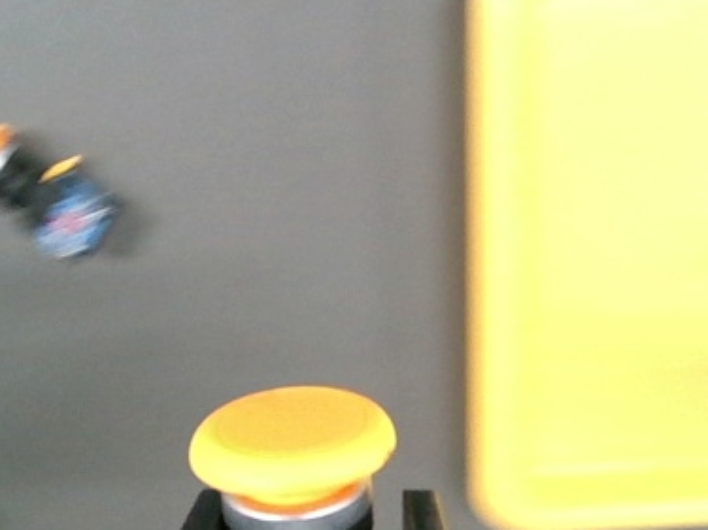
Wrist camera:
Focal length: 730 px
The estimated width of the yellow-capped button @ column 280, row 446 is 0.04 m.
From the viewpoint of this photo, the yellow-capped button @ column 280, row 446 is 0.13 m away.
